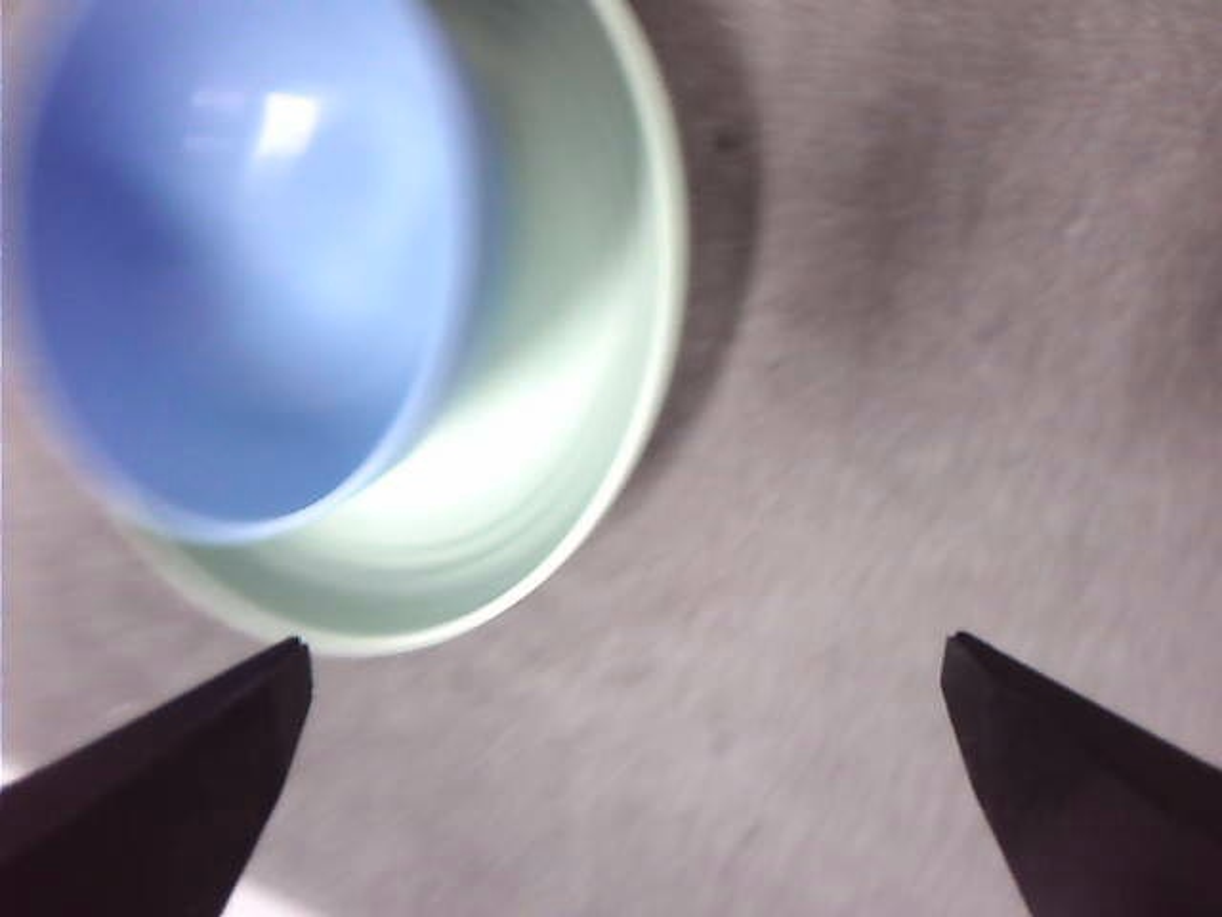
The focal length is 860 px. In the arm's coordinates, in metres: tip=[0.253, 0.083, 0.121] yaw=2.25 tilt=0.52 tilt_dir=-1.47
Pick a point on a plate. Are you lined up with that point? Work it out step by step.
Plate: pixel (575, 383)
Where the gripper would land: (795, 548)
Error right in the image ≈ -0.056 m
Error up in the image ≈ 0.039 m
Image right, in the arm's axes = (cos(yaw), sin(yaw)) = (cos(2.25), sin(2.25)) = (-0.628, 0.778)
Image up, in the arm's axes = (-sin(yaw), cos(yaw)) = (-0.778, -0.628)
Move = error right × image right + error up × image up = -0.056 × (-0.628, 0.778) + 0.039 × (-0.778, -0.628) = (0.005, -0.068) m
Goal = tip + move = (0.253, 0.083) + (0.005, -0.068) = (0.258, 0.015) m
Distance to move = √(0.005² + (-0.068)²) = 0.068 m
Lined up (within 0.02 m)? 0.068 ≥ 0.02, so no
